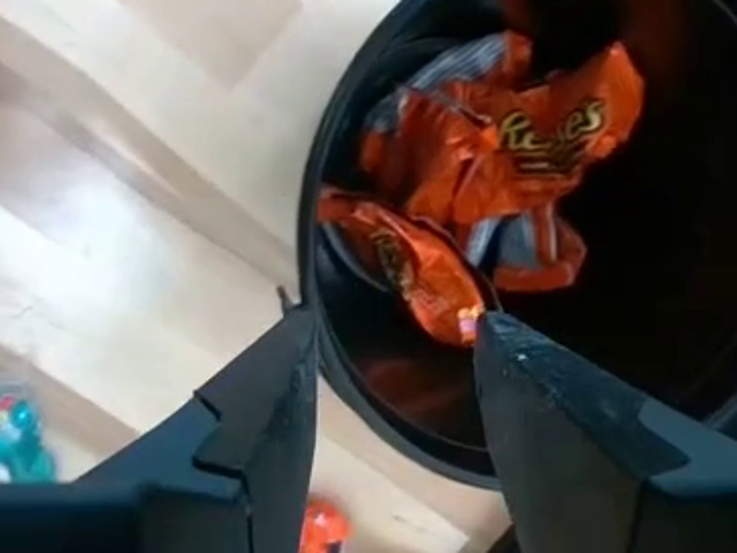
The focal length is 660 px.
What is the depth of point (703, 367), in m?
0.193
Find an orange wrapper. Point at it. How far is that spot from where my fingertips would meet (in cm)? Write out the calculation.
Where the fingertips would meet: at (413, 349), depth: about 10.9 cm
Orange wrapper: at (401, 248), depth: about 23.1 cm
Ahead = object depth - fingertip depth = 23.1 - 10.9 = 12.2 cm
Right of the fingertips: about 0.8 cm
Down from the fingertips: about -1.5 cm
Total distance = sqrt(ahead^2 + right^2 + down^2) = sqrt(12.2^2 + 0.8^2 + (-1.5)^2) = 12.3 cm
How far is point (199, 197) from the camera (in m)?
0.257
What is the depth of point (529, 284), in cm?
26.4
